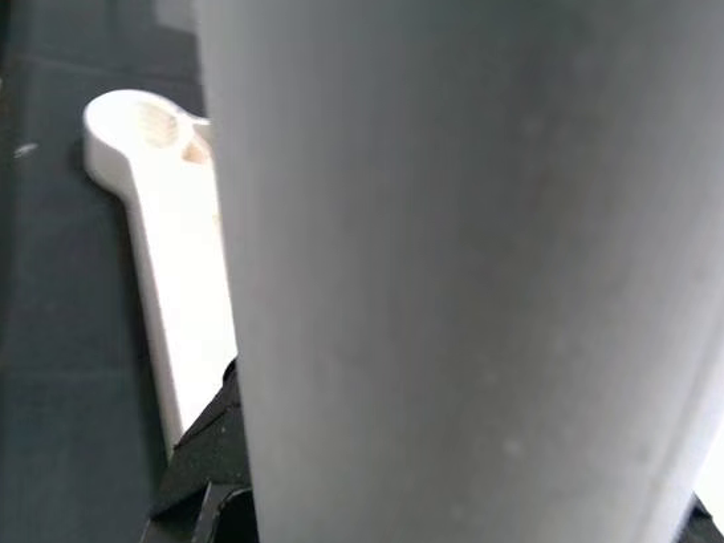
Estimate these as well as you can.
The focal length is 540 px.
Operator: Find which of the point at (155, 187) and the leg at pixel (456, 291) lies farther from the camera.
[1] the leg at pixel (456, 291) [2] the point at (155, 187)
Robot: [2]
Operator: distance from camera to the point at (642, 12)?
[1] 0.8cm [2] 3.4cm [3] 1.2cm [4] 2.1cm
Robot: [2]
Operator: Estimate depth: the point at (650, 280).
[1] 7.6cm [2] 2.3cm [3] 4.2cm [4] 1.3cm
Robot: [3]
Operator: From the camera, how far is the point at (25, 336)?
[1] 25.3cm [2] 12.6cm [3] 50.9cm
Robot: [1]
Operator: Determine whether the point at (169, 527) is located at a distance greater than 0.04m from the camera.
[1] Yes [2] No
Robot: [1]
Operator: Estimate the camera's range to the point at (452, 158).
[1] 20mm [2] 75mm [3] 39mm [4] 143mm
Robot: [3]
